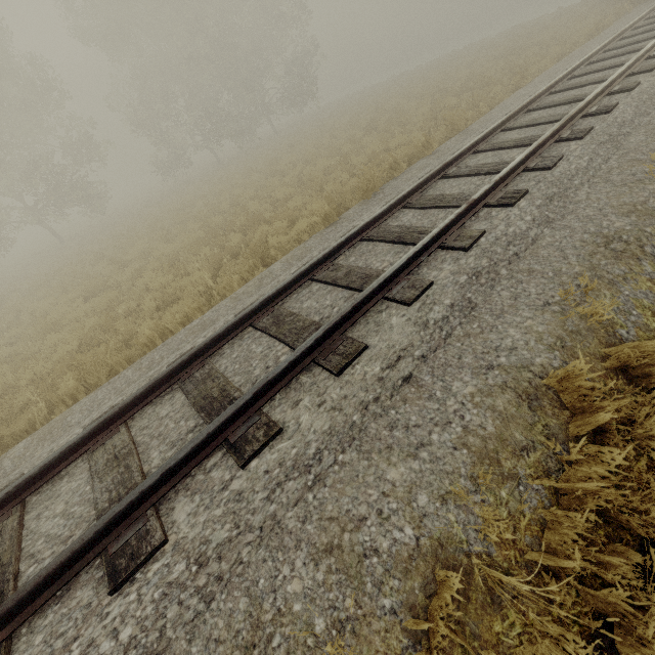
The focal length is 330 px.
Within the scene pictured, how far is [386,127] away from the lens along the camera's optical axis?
14211 mm

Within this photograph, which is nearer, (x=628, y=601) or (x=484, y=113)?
(x=628, y=601)

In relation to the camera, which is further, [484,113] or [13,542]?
[484,113]

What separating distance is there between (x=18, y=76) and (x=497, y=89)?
90.8 feet

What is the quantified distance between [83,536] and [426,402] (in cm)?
307

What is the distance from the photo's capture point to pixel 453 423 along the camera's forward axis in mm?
2680

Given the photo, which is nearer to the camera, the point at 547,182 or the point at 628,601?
the point at 628,601

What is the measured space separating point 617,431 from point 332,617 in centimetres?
249

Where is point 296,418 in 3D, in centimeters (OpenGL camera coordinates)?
(-30, -87, -314)

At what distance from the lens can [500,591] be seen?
1.93m

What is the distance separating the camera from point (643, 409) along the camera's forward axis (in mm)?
2398

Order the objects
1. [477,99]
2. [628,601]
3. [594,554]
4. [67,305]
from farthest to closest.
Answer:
[477,99] → [67,305] → [594,554] → [628,601]

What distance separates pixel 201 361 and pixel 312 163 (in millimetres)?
12623

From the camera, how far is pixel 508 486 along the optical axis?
7.66ft

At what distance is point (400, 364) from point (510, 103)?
10751 mm

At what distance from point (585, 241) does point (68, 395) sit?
806 cm

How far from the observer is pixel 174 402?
405 cm

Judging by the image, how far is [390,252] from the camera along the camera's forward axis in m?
5.02

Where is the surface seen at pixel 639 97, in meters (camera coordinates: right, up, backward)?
(5.90, 4.35, -6.20)

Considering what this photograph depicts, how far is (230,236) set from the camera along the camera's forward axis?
33.9 ft

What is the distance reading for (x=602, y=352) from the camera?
291 centimetres

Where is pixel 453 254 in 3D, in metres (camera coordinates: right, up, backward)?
(1.67, 0.97, -4.34)

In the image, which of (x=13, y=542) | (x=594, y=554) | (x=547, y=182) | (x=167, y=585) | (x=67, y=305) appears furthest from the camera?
(x=67, y=305)
